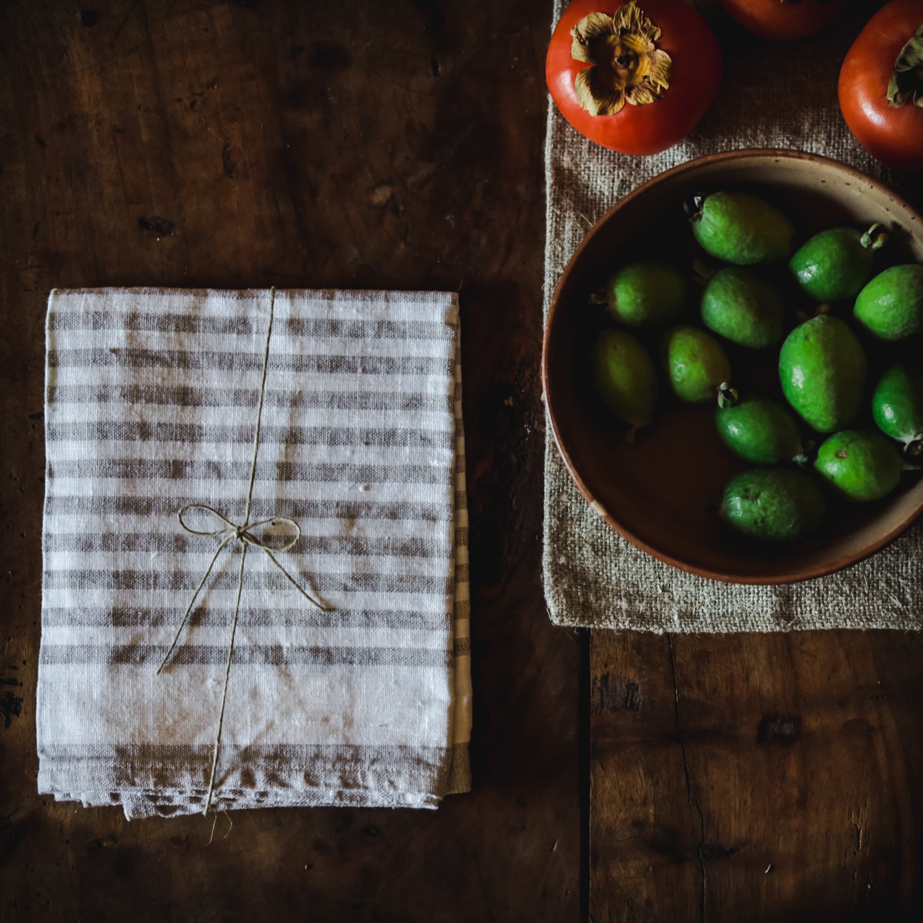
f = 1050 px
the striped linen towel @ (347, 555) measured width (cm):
22.3
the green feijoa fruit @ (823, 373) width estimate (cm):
4.2
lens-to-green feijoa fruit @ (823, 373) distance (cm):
48.7
